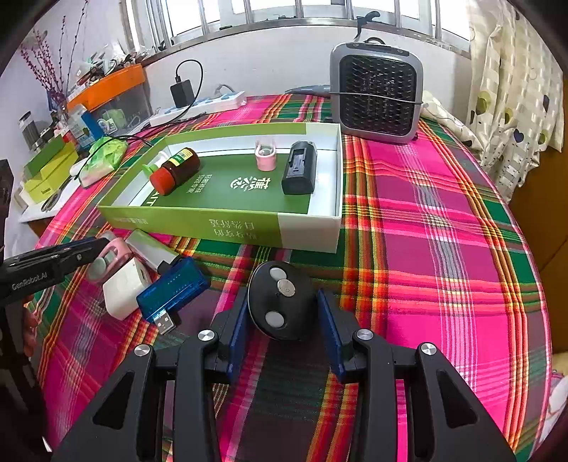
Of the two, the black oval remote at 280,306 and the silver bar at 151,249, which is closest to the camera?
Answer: Closer: the black oval remote
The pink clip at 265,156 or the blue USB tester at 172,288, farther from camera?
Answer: The more distant is the pink clip.
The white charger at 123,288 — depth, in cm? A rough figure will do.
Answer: Depth: 12 centimeters.
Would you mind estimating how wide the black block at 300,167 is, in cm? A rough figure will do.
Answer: Looks like 3 centimeters.
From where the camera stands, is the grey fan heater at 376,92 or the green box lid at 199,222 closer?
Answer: The green box lid is closest.
